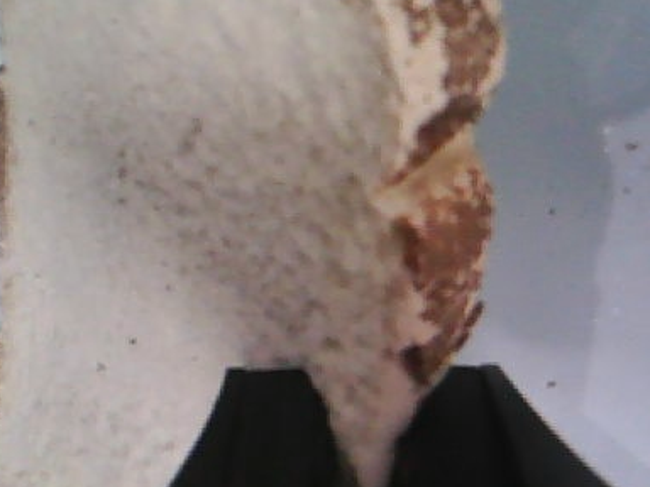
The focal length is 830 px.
**Is it the spot at (446, 467) or the spot at (640, 482) that's closer to the camera?**
Going with the spot at (446, 467).

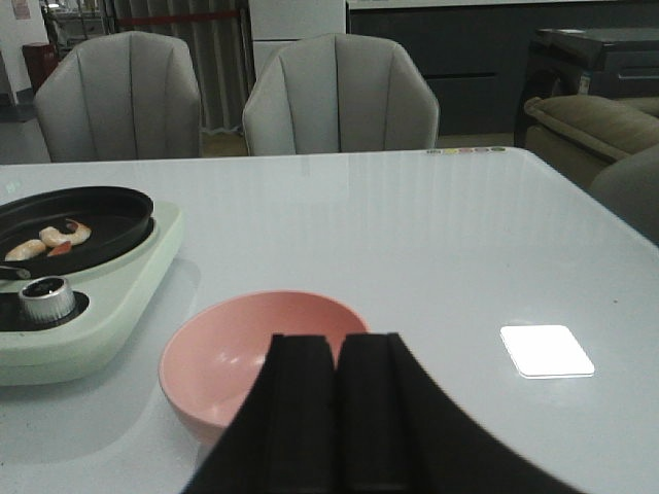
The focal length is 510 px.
**Is it the spot at (250, 409) or the spot at (117, 467) that's closer to the camera?**
Going with the spot at (250, 409).

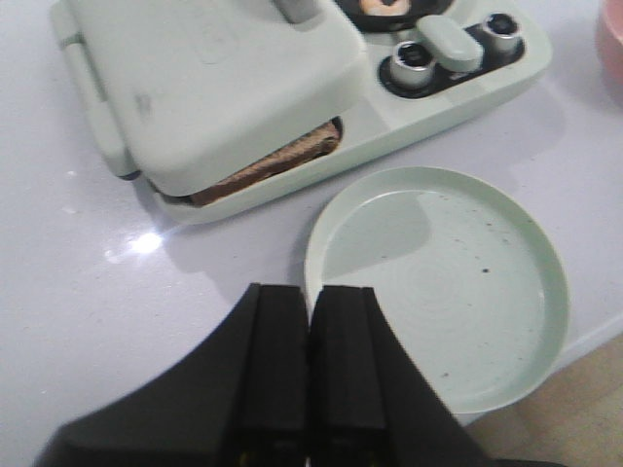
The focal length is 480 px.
**Is it the spot at (374, 314) or the spot at (85, 188) that's closer to the camera?**
Going with the spot at (374, 314).

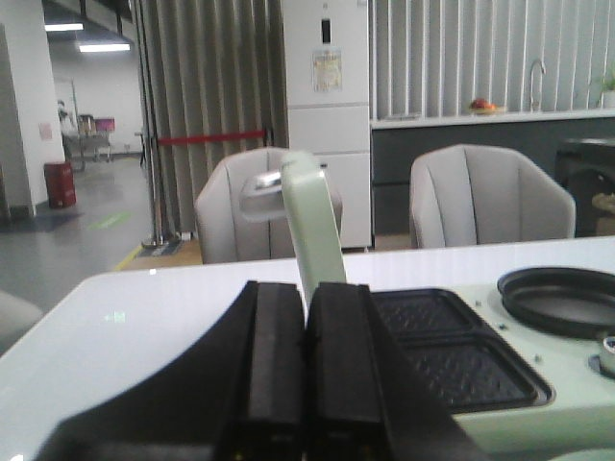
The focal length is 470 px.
**Is it the spot at (319, 420) or the spot at (322, 36) that's closer to the camera?**
Going with the spot at (319, 420).

